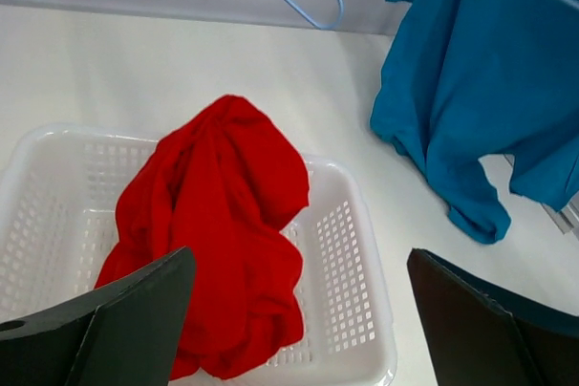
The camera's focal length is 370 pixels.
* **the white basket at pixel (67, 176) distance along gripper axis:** 187 millimeters
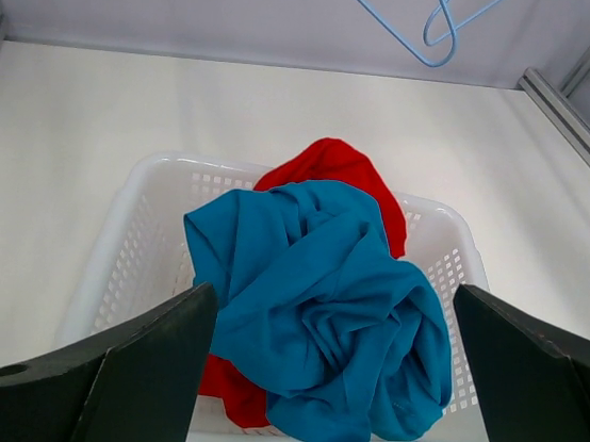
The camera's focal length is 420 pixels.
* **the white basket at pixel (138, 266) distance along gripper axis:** 142 millimeters
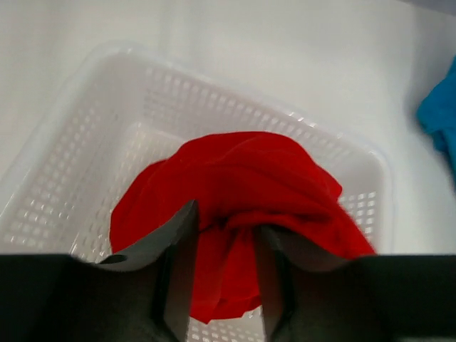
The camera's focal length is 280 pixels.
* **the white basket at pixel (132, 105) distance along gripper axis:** 195 millimeters
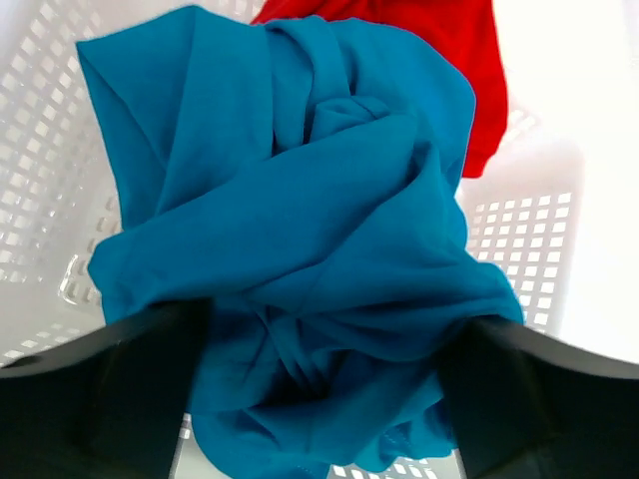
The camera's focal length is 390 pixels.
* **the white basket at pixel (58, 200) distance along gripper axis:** 94 millimeters
